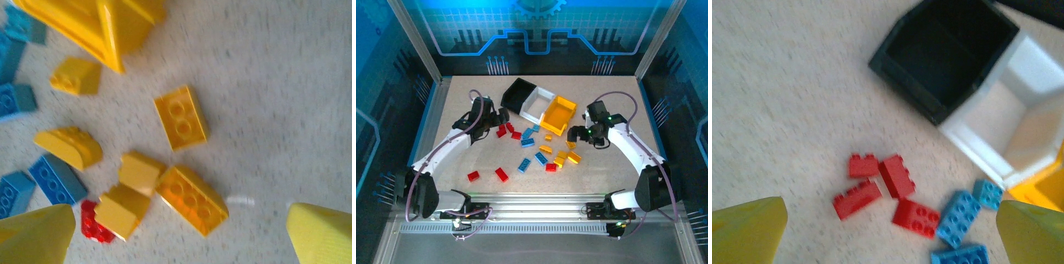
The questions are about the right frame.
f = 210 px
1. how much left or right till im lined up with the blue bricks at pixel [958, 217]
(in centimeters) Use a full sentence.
For the fingers to line up with the blue bricks at pixel [958, 217], the hand should shift 8.1 cm right.
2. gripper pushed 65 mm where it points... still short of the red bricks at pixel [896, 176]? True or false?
true
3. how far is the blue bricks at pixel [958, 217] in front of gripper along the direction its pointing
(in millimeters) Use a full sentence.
The forward distance from the fingertips along the tool axis to the blue bricks at pixel [958, 217] is 114 mm.
